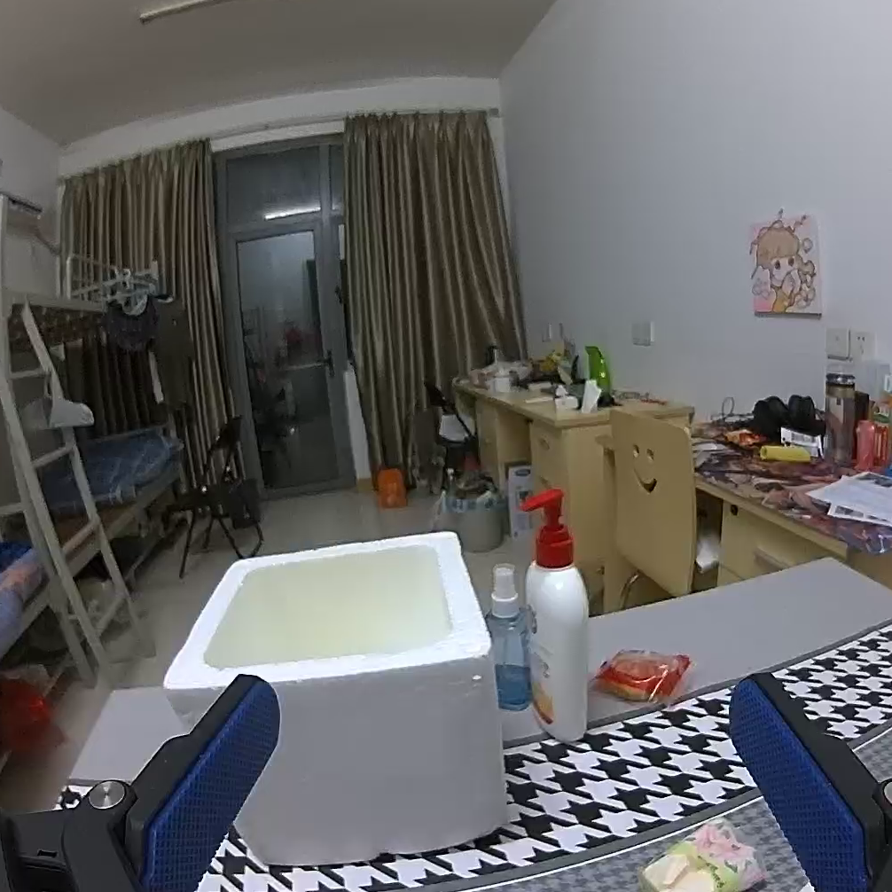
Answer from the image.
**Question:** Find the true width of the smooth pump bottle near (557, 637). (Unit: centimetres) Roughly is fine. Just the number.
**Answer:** 4

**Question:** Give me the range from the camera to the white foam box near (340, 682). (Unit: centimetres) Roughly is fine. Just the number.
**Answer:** 25

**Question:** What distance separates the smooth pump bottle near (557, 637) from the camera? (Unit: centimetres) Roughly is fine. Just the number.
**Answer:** 38

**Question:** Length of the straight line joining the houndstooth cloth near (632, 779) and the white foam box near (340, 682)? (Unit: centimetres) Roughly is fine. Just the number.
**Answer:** 24

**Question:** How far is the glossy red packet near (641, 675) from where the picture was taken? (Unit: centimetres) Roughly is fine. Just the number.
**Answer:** 45

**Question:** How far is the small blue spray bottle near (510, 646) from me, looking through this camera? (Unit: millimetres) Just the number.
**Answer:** 441

